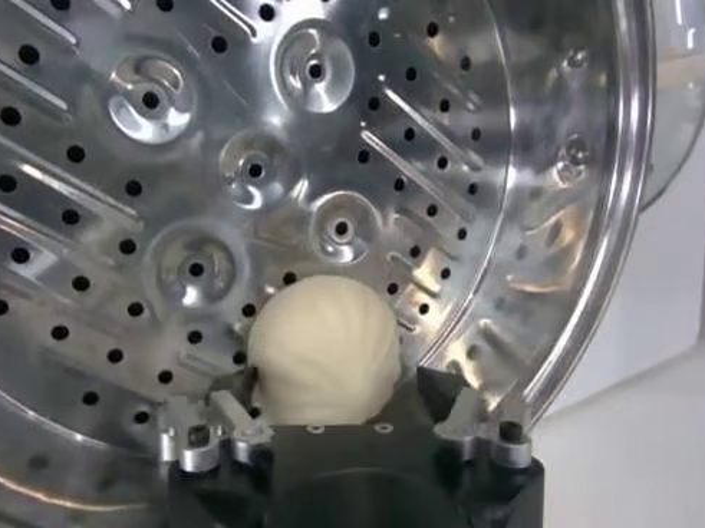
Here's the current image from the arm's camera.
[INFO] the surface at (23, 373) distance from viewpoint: 7.2 in
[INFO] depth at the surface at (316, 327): 8.9 in
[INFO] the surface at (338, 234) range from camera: 9.2 in
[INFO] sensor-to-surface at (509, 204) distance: 10.5 in
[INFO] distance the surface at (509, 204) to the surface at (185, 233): 6.7 in
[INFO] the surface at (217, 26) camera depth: 7.5 in
